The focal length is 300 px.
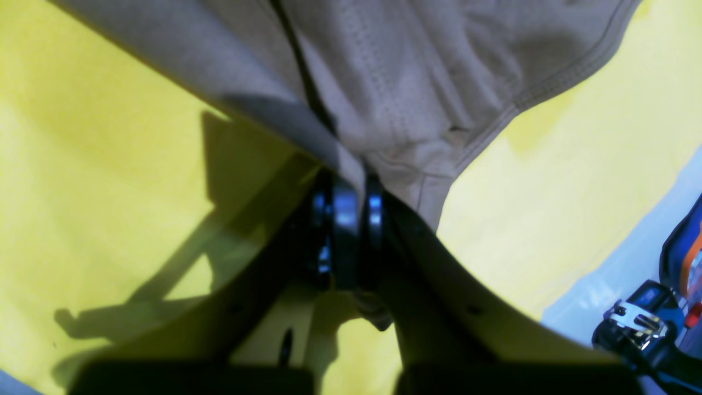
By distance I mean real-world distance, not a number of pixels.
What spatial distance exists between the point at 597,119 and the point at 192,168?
0.202 m

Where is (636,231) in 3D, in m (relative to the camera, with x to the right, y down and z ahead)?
(0.231, 0.027, 0.241)

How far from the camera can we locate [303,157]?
0.106 meters

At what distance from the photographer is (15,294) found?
9.6cm

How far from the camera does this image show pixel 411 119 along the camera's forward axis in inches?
4.32

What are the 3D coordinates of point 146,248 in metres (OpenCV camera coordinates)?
(-0.073, 0.018, 0.105)

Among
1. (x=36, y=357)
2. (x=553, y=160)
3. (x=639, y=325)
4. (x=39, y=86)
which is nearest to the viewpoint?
(x=39, y=86)

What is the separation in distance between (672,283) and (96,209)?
44.6 centimetres

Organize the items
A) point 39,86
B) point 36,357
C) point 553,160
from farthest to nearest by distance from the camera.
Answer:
point 553,160
point 36,357
point 39,86

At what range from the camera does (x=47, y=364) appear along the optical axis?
11.0 cm

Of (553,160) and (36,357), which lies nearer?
(36,357)

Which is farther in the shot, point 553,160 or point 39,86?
point 553,160

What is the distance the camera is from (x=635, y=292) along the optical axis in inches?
11.52

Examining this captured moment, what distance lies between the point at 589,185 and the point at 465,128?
4.90 inches

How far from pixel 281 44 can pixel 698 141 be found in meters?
0.305

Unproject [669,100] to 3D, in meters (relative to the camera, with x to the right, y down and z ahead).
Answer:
(0.195, -0.060, 0.181)

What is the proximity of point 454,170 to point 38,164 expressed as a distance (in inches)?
5.52

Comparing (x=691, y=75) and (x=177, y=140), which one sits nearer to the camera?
(x=177, y=140)

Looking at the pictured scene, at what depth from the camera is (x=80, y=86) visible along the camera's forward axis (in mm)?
81

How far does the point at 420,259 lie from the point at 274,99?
0.063m

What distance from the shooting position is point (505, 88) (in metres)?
0.123

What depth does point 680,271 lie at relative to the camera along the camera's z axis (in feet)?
0.912

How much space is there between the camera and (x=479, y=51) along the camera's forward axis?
114 millimetres
